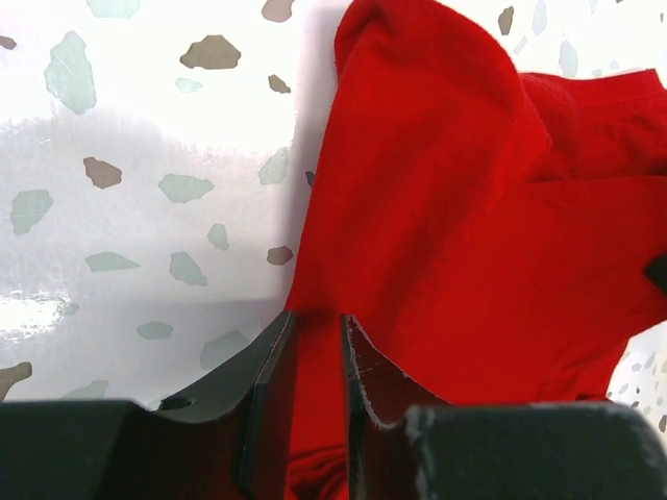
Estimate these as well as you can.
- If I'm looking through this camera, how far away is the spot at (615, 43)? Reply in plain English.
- Its depth is about 21.3 cm.
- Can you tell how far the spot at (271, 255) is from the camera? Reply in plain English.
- It's 15.7 cm away.
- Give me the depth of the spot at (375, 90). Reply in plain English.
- Looks like 14.4 cm.
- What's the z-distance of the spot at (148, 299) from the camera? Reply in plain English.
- Its depth is about 14.1 cm.
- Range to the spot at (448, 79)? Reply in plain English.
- Approximately 15.1 cm.
